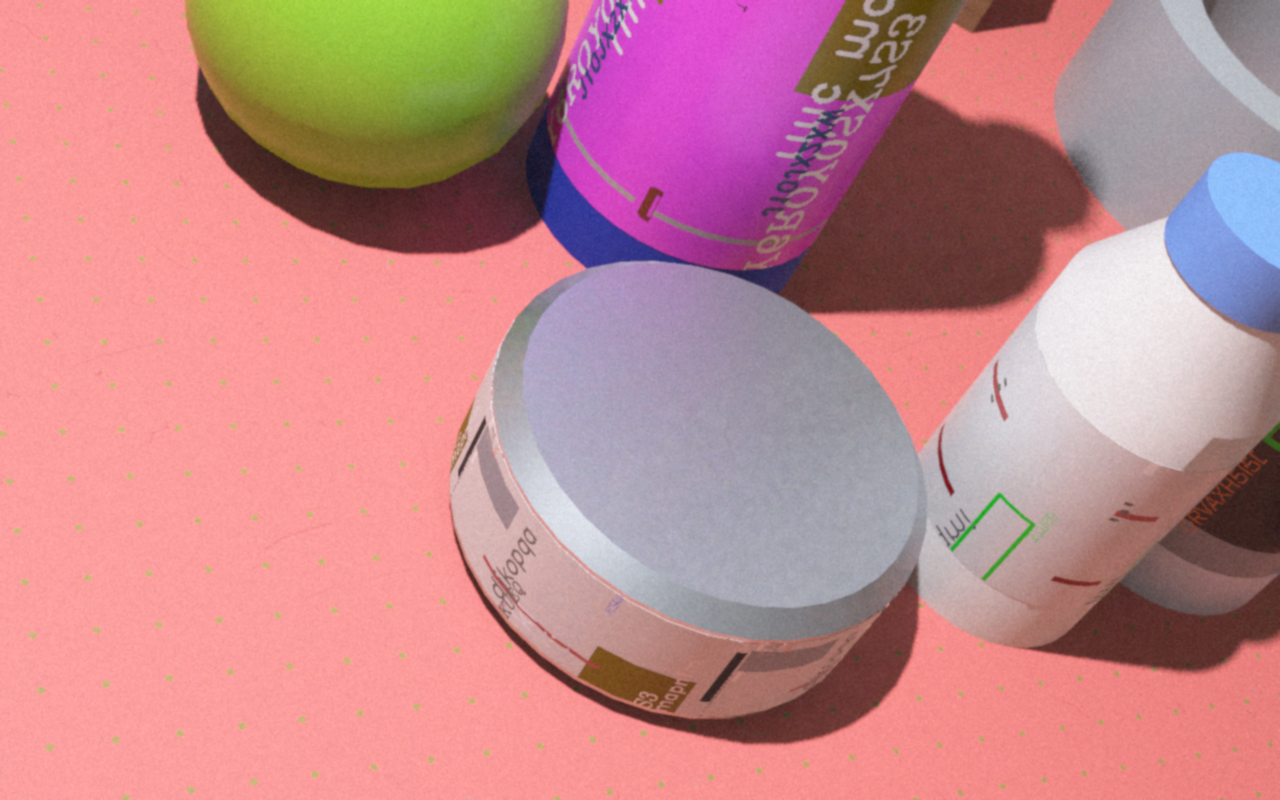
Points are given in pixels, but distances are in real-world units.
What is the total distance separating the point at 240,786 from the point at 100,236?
0.12 meters

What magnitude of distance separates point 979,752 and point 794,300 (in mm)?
113

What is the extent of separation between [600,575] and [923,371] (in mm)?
136

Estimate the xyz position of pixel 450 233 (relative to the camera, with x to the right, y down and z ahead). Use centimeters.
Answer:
(-4.0, -3.5, 38.4)

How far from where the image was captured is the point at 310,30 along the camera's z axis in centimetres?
33.2

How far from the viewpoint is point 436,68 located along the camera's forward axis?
33.8 cm

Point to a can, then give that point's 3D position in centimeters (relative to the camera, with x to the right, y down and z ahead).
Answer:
(685,489), at (0.8, 1.5, 31.5)

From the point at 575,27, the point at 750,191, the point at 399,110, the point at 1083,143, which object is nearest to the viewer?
the point at 399,110

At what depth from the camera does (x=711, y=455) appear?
1.058 ft

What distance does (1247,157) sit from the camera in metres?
0.32

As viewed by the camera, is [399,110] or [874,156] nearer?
[399,110]

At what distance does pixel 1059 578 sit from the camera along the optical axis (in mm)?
351

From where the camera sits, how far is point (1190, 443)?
0.32m

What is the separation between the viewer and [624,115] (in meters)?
0.37

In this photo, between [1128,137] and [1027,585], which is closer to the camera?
[1027,585]

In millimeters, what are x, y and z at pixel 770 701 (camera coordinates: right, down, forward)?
(23, 54, 328)

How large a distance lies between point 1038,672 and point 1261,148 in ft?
0.51

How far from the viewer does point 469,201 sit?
0.39 m
